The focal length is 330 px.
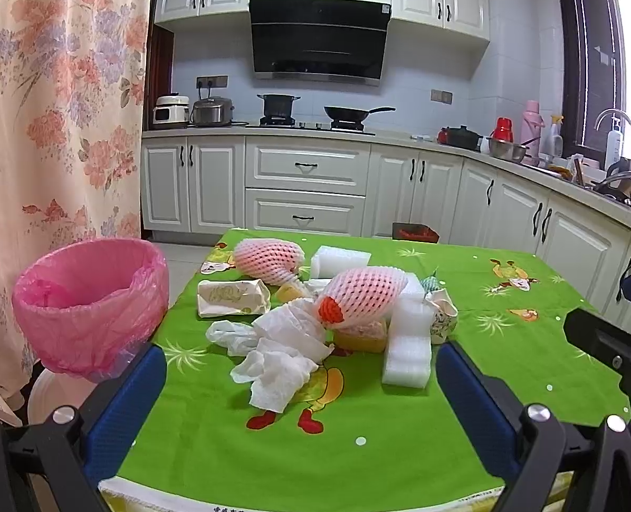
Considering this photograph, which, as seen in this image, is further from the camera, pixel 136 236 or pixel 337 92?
pixel 337 92

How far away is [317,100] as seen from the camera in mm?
2196

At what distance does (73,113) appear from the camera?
0.472 metres

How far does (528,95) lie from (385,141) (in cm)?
111.2

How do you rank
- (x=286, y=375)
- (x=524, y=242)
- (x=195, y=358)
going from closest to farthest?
(x=286, y=375)
(x=195, y=358)
(x=524, y=242)

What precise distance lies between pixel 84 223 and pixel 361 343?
570 millimetres

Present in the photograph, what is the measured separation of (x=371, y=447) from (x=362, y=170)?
1.756 m

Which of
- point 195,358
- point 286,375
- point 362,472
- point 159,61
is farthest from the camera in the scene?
point 159,61

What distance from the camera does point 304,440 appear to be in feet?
0.894

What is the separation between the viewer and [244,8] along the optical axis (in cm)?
164.0

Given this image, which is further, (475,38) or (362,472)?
(475,38)

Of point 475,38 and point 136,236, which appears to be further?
point 475,38

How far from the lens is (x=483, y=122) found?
1.929 metres

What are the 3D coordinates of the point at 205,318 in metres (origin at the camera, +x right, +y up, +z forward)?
(-0.152, -0.087, 0.430)

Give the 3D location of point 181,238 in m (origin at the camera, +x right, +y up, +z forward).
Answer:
(-0.925, 0.121, 2.126)

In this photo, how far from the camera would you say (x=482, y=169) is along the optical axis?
1.559 metres

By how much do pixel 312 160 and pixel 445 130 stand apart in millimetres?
936

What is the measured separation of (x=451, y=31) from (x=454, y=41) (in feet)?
0.553

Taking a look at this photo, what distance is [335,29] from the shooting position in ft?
5.759

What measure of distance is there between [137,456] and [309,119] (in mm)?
2347

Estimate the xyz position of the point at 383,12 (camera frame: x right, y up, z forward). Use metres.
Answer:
(0.458, 1.555, 1.630)

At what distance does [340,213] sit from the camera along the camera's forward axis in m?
1.975

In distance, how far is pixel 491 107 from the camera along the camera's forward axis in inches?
70.48
